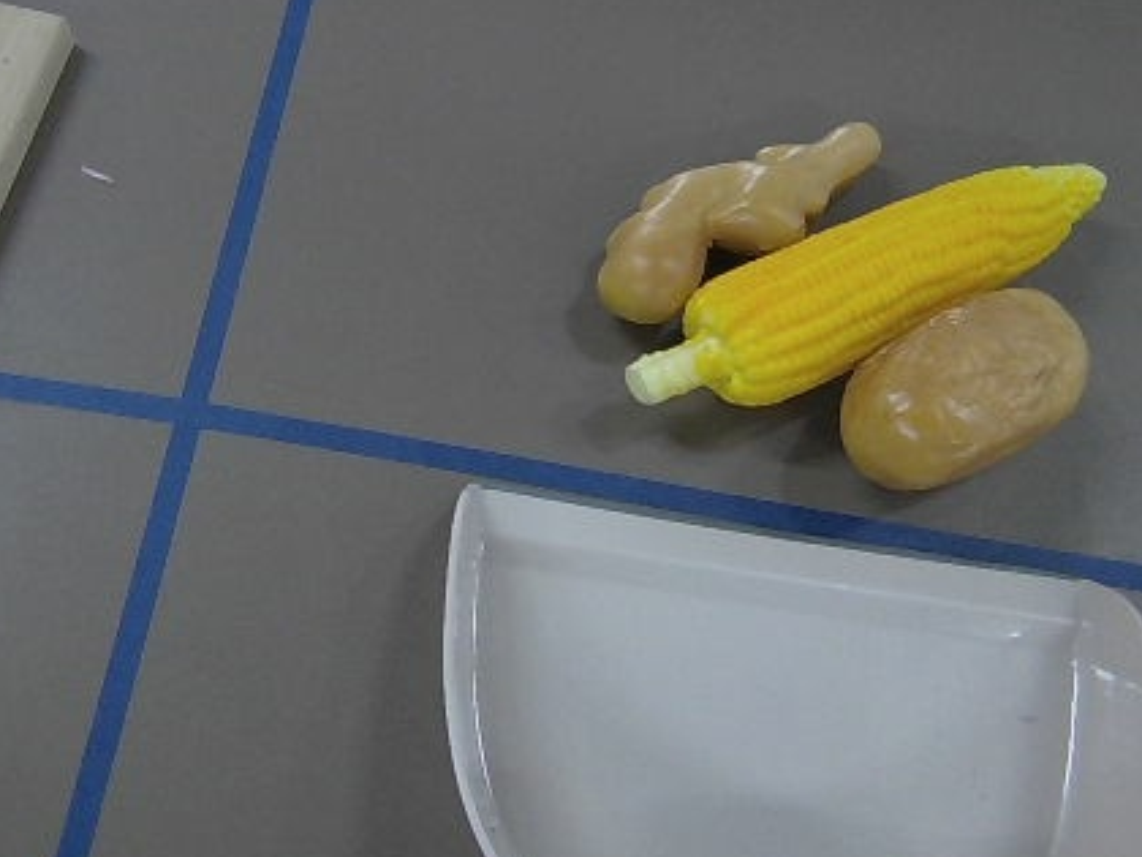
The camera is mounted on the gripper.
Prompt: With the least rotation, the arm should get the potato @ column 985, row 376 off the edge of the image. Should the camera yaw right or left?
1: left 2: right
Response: 1

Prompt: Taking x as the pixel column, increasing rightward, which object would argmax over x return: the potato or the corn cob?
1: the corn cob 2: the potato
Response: 2

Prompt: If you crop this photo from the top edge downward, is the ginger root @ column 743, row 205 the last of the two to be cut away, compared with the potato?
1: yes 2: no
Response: 2

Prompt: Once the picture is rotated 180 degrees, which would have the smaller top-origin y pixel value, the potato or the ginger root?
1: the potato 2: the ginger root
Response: 1

